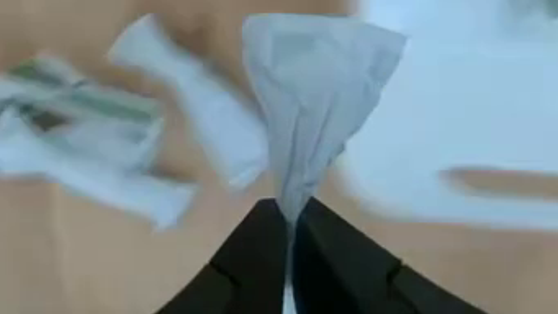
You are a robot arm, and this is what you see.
Relative to the camera, is the pale green-white strip packet at (315, 92) farther off than the surface at (195, 264)? Yes or no? Answer: No.
How far off is the surface at (82, 205) from whoever took this picture in centimeters? Answer: 24.1 centimetres.
At what distance from the camera does the surface at (35, 90) appear in centimeters? Answer: 21.0 centimetres.
Quick one: depth of the surface at (197, 15) in centimeters? Answer: 20.1 centimetres.
